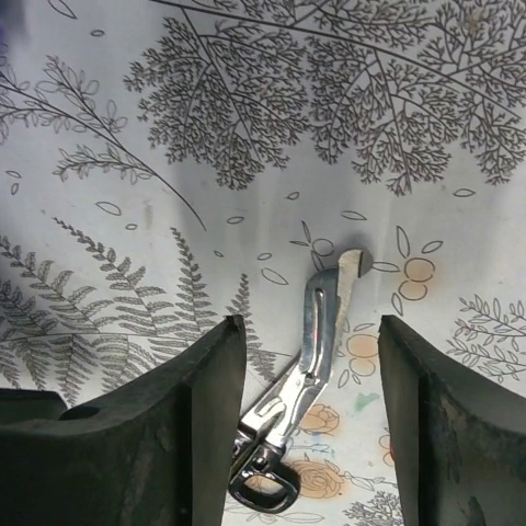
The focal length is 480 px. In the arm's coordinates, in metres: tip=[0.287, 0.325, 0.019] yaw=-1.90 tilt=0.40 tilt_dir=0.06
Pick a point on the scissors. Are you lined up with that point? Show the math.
Scissors: pixel (270, 422)
Going straight down, the gripper lands at: (318, 303)
Error right in the image ≈ -0.021 m
Error up in the image ≈ -0.064 m
Image right, in the arm's axes = (cos(yaw), sin(yaw)) = (cos(-1.90), sin(-1.90)) = (-0.323, -0.946)
Image up, in the arm's axes = (-sin(yaw), cos(yaw)) = (0.946, -0.323)
Move = error right × image right + error up × image up = -0.021 × (-0.323, -0.946) + (-0.064) × (0.946, -0.323) = (-0.054, 0.041) m
Target = tip + move = (0.287, 0.325) + (-0.054, 0.041) = (0.233, 0.366) m
Length of the move = √((-0.054)² + 0.041²) = 0.068 m
Lined up (within 0.02 m)? 0.068 ≥ 0.02, so no
